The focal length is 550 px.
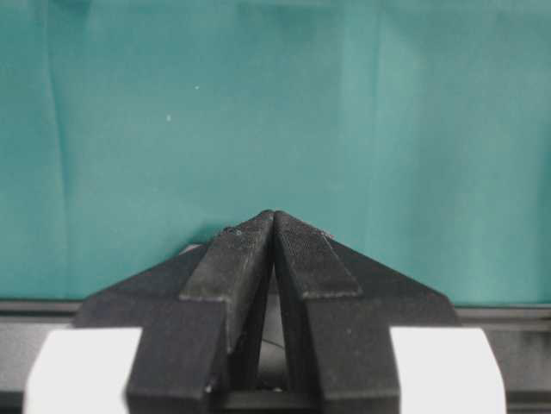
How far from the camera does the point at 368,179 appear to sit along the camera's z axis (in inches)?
15.83

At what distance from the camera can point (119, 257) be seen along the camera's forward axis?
397 millimetres

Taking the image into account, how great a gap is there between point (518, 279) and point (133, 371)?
0.420 m

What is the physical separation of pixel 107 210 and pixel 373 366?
0.362m

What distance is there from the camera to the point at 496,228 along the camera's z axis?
410 millimetres

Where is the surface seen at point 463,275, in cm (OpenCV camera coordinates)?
(14.9, 5.4, 41.3)

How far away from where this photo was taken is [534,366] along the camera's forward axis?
418mm

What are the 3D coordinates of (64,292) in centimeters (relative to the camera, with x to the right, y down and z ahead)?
(-14.7, 6.5, 39.9)

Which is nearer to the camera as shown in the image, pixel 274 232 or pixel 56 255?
pixel 274 232

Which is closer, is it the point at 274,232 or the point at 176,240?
the point at 274,232

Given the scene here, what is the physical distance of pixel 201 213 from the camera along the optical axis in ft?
1.299

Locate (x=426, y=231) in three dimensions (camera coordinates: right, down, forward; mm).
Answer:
(119, 21, 406)

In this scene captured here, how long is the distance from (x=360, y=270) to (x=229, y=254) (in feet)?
0.062

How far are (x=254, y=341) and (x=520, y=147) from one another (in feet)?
1.252

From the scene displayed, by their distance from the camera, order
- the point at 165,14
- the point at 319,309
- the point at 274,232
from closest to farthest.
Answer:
1. the point at 319,309
2. the point at 274,232
3. the point at 165,14

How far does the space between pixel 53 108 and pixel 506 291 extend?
36.3 centimetres

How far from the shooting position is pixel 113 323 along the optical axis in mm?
57

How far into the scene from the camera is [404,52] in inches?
15.80

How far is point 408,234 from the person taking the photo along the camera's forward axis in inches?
15.93

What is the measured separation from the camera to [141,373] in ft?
0.168

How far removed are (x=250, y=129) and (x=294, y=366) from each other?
0.333m

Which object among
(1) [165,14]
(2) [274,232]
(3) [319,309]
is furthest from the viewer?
(1) [165,14]
